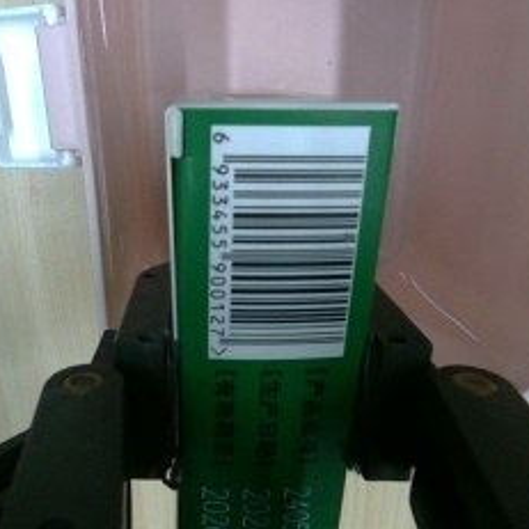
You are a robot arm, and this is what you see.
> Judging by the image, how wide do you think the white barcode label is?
21 mm
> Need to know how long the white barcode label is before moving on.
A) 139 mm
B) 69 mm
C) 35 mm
C)
